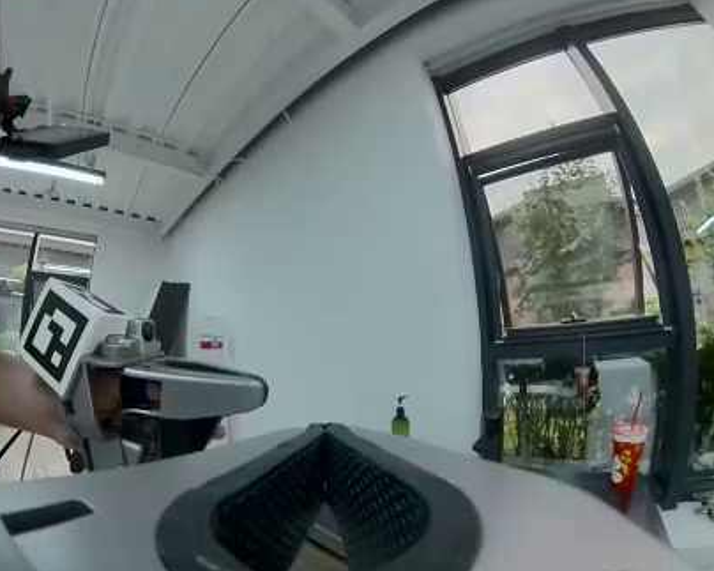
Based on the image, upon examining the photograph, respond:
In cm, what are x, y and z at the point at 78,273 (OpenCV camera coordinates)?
(-366.5, -21.3, 245.1)

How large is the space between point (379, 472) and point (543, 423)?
4.411 feet

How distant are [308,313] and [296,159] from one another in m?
1.013

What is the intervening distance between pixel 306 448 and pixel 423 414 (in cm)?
98.1

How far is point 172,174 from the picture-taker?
7.507ft

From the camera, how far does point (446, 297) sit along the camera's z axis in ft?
3.179

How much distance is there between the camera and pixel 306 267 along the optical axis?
142.8cm

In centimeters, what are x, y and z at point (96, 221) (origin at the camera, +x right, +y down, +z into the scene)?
(-343.3, -90.7, 255.3)

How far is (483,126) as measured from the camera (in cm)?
125.3

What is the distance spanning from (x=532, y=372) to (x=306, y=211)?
140.3 centimetres

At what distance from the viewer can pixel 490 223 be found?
1153 mm

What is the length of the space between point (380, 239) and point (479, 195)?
1.651 ft

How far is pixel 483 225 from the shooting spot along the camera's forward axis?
1.128m

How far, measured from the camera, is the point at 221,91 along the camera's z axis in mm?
1534

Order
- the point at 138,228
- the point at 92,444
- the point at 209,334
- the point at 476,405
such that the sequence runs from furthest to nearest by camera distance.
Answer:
the point at 138,228
the point at 209,334
the point at 476,405
the point at 92,444

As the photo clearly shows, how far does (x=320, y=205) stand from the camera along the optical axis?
56.11 inches

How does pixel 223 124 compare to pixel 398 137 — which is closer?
pixel 398 137

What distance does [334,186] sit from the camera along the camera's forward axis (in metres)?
1.381

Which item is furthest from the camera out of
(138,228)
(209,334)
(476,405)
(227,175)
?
(138,228)

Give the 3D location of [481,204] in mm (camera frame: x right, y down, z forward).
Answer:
(565, -366, 1147)

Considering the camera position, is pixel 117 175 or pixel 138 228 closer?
pixel 117 175

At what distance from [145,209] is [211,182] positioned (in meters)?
1.355

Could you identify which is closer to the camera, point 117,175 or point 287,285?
point 287,285
